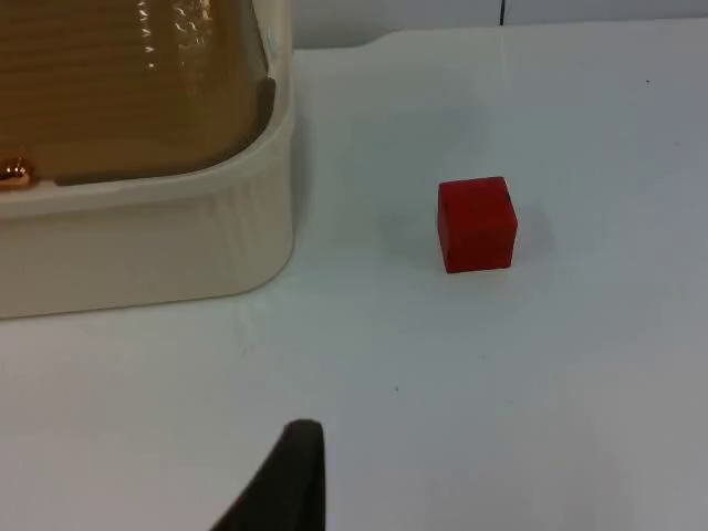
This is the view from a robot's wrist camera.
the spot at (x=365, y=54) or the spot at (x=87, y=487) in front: the spot at (x=87, y=487)
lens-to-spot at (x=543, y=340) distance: 463 millimetres
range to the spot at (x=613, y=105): 624 millimetres
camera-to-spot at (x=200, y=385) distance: 461 millimetres
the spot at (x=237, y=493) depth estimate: 409 millimetres
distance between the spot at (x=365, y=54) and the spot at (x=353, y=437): 445 millimetres
